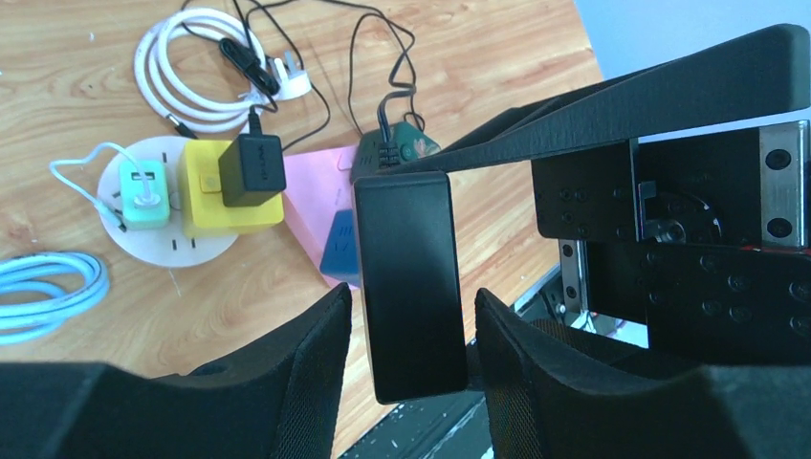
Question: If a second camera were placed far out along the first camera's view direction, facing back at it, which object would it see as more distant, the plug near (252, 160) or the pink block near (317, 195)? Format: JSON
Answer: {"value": "the plug"}

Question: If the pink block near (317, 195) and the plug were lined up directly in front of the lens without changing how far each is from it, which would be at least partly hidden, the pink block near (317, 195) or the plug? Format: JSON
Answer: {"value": "the pink block"}

